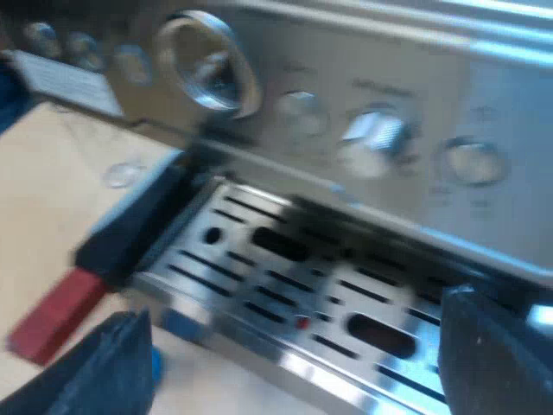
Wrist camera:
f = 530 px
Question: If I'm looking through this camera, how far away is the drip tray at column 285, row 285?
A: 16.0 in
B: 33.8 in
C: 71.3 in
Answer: A: 16.0 in

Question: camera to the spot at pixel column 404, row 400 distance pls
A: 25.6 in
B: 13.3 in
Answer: B: 13.3 in

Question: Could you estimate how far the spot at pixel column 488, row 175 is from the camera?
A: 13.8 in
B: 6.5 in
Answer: B: 6.5 in

